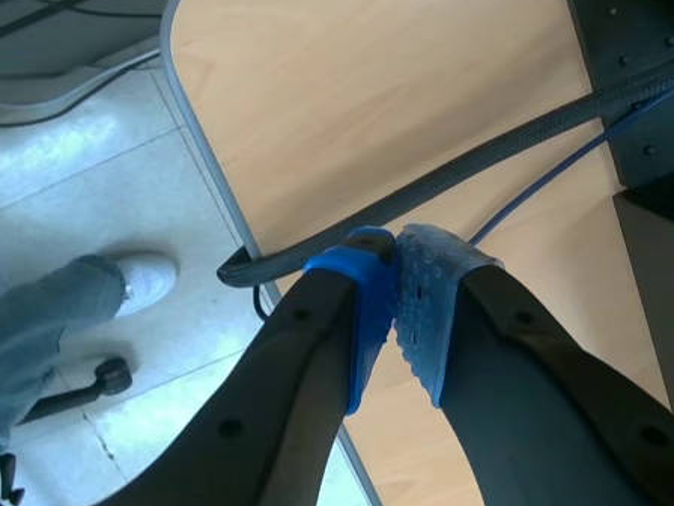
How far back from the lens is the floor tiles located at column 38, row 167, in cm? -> 109
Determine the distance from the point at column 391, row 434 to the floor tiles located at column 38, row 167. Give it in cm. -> 93
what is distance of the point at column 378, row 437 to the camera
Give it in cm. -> 43
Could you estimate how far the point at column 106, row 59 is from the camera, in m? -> 1.02
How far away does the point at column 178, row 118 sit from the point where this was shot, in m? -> 1.08
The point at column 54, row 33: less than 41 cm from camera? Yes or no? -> No
